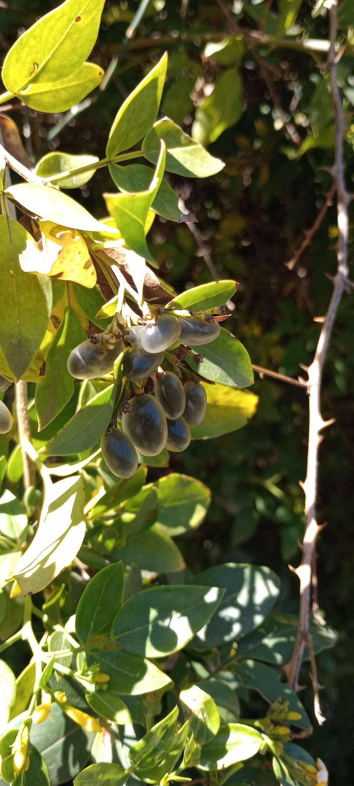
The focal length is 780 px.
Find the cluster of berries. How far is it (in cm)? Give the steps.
Position in the image: (160, 398)
Opposite edges: (130, 476), (162, 313)
Span in the image = sqrt((162 - 130)^2 + (476 - 313)^2) = 166 px
True span: about 3.0 cm
Distance from the camera = focal length * true span / span in the image = 780 * 3.0 / 166 = 14.1 cm
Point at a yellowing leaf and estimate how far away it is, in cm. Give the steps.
Position in the image: (54, 536)
Opposite edges: (27, 594), (81, 478)
Span in the image = sqrt((81 - 27)^2 + (594 - 478)^2) = 128 px
True span: about 2.5 cm
Distance from the camera = focal length * true span / span in the image = 780 * 2.5 / 128 = 15.2 cm
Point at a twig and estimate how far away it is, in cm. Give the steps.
Position in the image: (24, 431)
Opposite edges: (20, 380), (29, 486)
Span in the image = sqrt((29 - 20)^2 + (486 - 380)^2) = 106 px
True span: about 2.7 cm
Distance from the camera = focal length * true span / span in the image = 780 * 2.7 / 106 = 19.9 cm
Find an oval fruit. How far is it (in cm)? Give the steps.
Position in the image: (145, 424)
Opposite edges: (139, 395), (153, 455)
Span in the image = sqrt((153 - 139)^2 + (455 - 395)^2) = 62 px
True span: about 1.1 cm
Distance from the camera = focal length * true span / span in the image = 780 * 1.1 / 62 = 13.8 cm
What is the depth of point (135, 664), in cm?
17.5
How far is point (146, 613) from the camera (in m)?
0.181
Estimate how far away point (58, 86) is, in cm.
16.4
